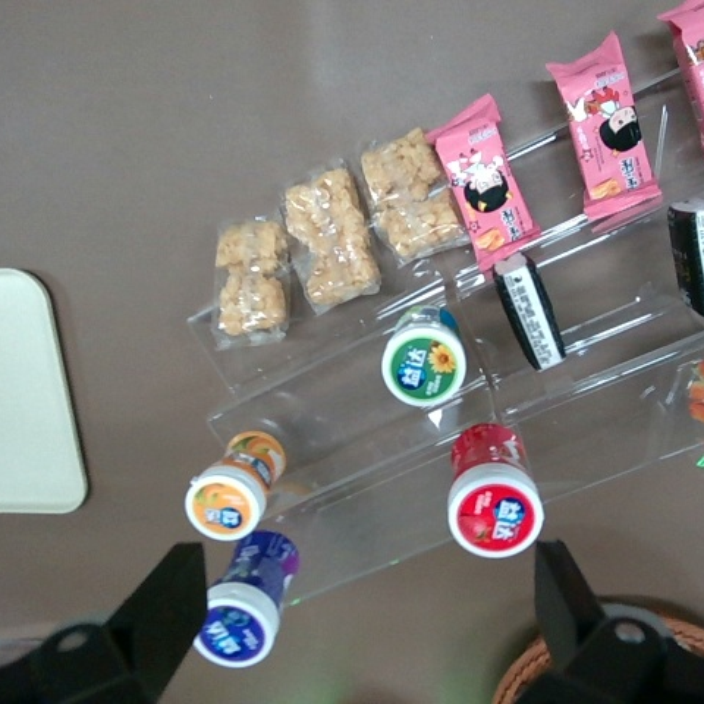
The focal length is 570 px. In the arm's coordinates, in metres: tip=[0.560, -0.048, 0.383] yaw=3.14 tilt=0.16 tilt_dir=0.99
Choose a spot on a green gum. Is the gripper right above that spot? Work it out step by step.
Green gum: pixel (424, 363)
Going straight down, the gripper lands at: (427, 346)
Error right in the image ~ -0.002 m
Error up in the image ~ -0.011 m
Image right, in the arm's axes = (cos(yaw), sin(yaw)) = (cos(3.14), sin(3.14)) = (-1.000, 0.002)
Image up, in the arm's axes = (-sin(yaw), cos(yaw)) = (-0.002, -1.000)
Move = error right * image right + error up * image up = -0.002 * (-1.000, 0.002) + (-0.011) * (-0.002, -1.000) = (0.002, 0.011) m
Goal = tip + move = (0.560, -0.048) + (0.002, 0.011) = (0.562, -0.037) m
Length of the move = sqrt(0.002**2 + 0.011**2) = 0.011 m
Lined up (within 0.02 m)? 0.011 < 0.02, so yes
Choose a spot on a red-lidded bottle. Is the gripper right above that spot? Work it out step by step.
Red-lidded bottle: pixel (493, 503)
Going straight down, the gripper lands at: (427, 346)
Error right in the image ~ 0.040 m
Error up in the image ~ -0.078 m
Image right, in the arm's axes = (cos(yaw), sin(yaw)) = (cos(3.14), sin(3.14)) = (-1.000, 0.002)
Image up, in the arm's axes = (-sin(yaw), cos(yaw)) = (-0.002, -1.000)
Move = error right * image right + error up * image up = 0.040 * (-1.000, 0.002) + (-0.078) * (-0.002, -1.000) = (-0.040, 0.078) m
Goal = tip + move = (0.560, -0.048) + (-0.040, 0.078) = (0.520, 0.030) m
Length of the move = sqrt((-0.040)**2 + 0.078**2) = 0.088 m
Lined up (within 0.02 m)? 0.088 >= 0.02, so no
